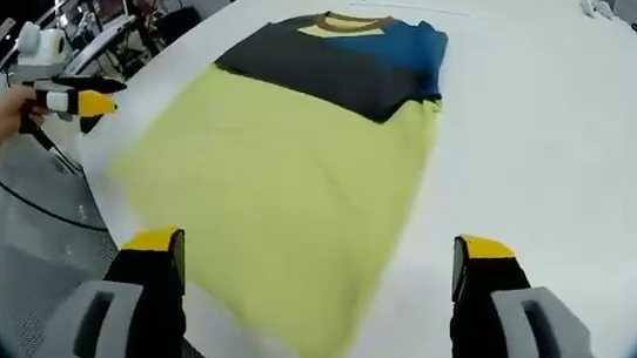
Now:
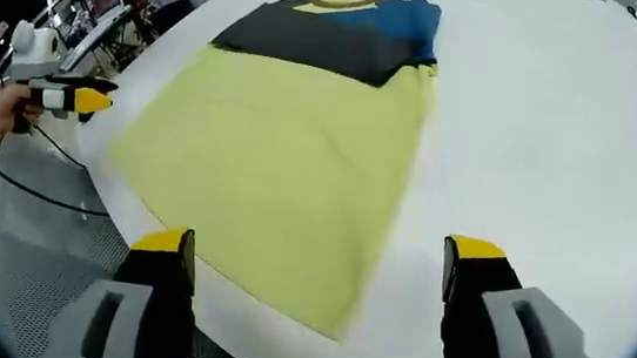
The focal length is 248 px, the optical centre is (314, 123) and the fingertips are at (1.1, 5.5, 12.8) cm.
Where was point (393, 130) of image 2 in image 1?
[394, 171]
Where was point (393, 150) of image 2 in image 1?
[393, 191]
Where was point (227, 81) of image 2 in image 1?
[229, 107]
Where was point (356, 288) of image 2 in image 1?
[349, 324]
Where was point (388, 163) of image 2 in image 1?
[387, 204]
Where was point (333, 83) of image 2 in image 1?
[335, 117]
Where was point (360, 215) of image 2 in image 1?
[357, 253]
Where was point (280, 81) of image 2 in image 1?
[282, 111]
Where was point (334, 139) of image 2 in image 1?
[334, 177]
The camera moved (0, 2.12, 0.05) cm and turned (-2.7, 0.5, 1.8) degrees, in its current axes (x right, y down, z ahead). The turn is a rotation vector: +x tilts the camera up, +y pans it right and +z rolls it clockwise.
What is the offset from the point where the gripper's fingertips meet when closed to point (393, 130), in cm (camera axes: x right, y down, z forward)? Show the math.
Match in image 1: (394, 171)
Lens distortion: too large to triangulate
Depth ≈ 19.3 cm
Right of the camera ≈ 6.4 cm
Down from the camera ≈ 0.6 cm
Offset = (right, down, depth) − fingertips = (6.4, 0.6, 19.3) − (1.1, 5.5, 12.8) = (5.3, -4.9, 6.5) cm
Would closing now pinch that exact spot? no
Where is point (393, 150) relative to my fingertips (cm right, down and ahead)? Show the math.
Match in image 1: (393, 191)
Lens distortion: too large to triangulate
Depth ≈ 18.1 cm
Right of the camera ≈ 6.0 cm
Down from the camera ≈ 2.1 cm
Offset = (right, down, depth) − fingertips = (6.0, 2.1, 18.1) − (1.1, 5.5, 12.8) = (4.9, -3.4, 5.3) cm
Would closing now pinch that exact spot? no
